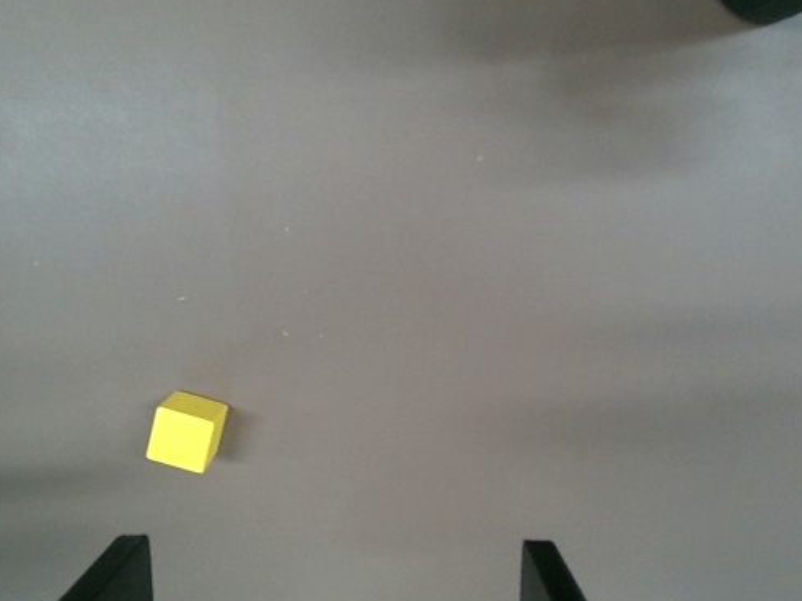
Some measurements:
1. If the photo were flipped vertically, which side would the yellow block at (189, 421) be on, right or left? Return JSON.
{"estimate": "left"}
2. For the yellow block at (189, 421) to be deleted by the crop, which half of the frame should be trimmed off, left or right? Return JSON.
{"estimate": "left"}
